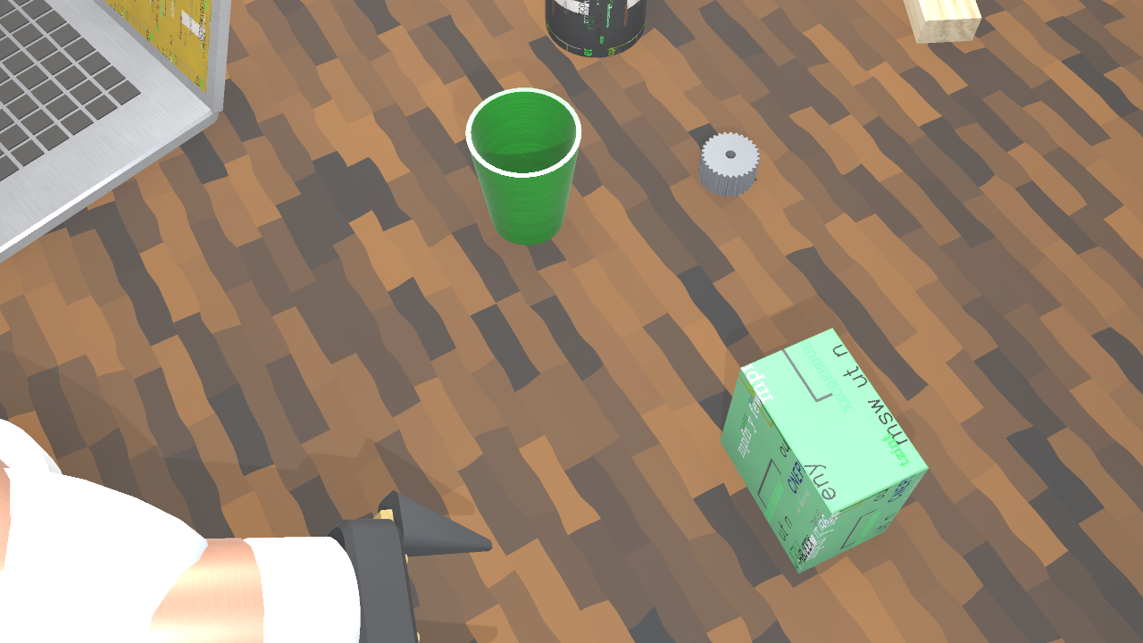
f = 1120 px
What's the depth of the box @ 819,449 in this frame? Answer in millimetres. 556 millimetres
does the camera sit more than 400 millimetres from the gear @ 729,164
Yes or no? yes
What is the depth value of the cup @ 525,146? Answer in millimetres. 721 millimetres
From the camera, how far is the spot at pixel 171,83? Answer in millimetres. 783 millimetres
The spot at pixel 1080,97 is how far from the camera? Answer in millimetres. 795 millimetres
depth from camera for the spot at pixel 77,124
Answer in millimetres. 763 millimetres
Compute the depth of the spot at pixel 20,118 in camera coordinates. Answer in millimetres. 766 millimetres
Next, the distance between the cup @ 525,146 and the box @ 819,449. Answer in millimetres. 285 millimetres
